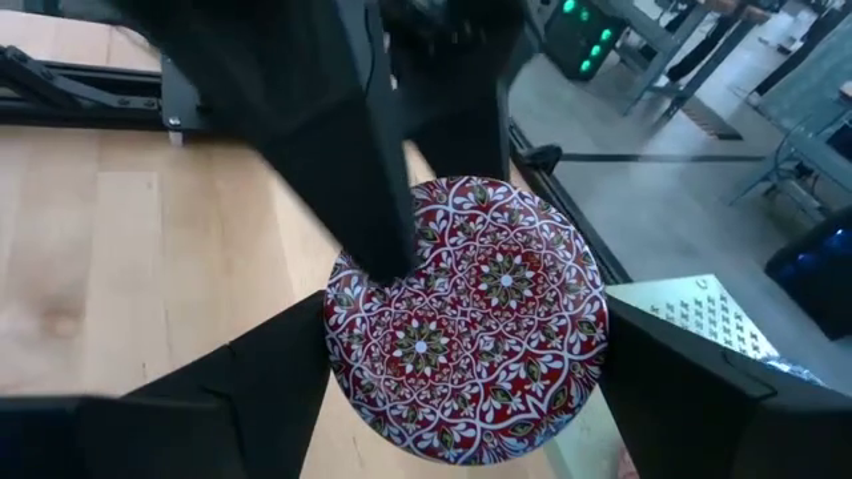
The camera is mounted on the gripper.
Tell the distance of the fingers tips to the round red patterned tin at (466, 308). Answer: 1.5 centimeters away.
